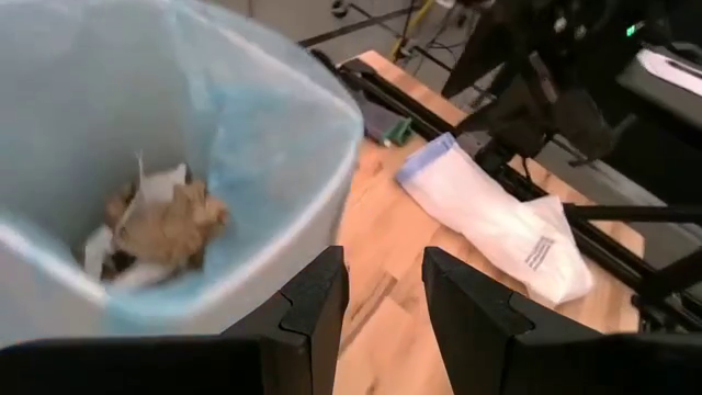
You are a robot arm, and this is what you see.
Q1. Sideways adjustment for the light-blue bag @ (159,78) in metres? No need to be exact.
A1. Left: 0.17 m.

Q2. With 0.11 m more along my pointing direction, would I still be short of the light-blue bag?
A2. Yes.

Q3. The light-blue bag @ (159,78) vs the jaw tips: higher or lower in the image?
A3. Higher.

